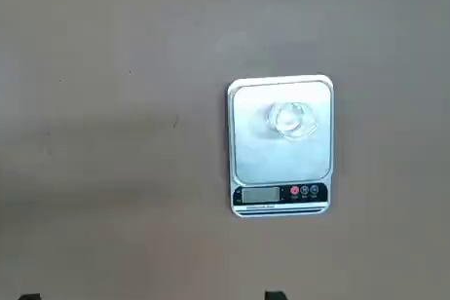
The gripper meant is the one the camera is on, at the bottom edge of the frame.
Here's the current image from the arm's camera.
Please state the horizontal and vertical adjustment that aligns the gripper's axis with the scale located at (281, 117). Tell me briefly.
5.9 in right and 2.9 in up, roughly.

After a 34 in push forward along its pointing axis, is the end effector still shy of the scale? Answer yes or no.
No.

